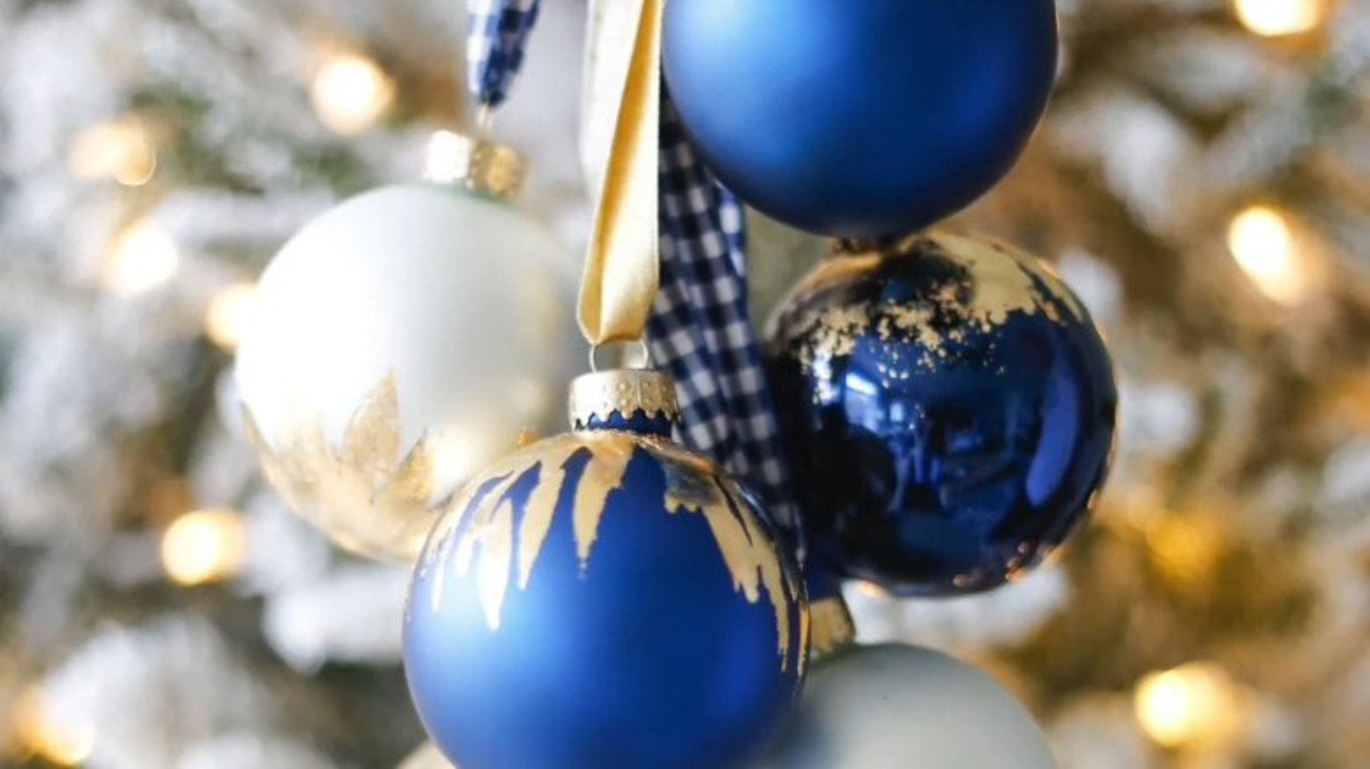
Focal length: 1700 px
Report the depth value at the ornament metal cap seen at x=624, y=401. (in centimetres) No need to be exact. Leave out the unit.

29

